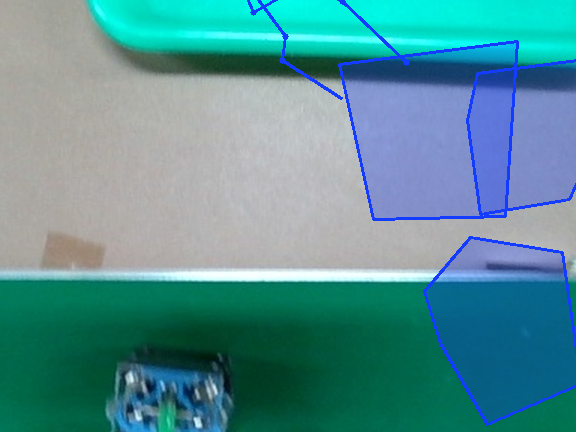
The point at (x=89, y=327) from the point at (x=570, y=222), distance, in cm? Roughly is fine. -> Roughly 21 cm
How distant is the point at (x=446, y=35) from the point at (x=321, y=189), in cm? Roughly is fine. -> Roughly 8 cm
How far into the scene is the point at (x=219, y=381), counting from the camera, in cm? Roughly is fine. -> Roughly 17 cm
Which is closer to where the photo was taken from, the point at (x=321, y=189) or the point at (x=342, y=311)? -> The point at (x=342, y=311)
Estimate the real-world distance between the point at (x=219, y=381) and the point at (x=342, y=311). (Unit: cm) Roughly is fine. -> Roughly 5 cm
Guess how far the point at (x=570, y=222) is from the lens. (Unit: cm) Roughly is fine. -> Roughly 27 cm
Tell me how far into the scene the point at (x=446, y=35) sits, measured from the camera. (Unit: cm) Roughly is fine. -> Roughly 25 cm
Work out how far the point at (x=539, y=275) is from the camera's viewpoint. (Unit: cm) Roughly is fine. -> Roughly 20 cm
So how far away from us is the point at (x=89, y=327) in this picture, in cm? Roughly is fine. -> Roughly 20 cm
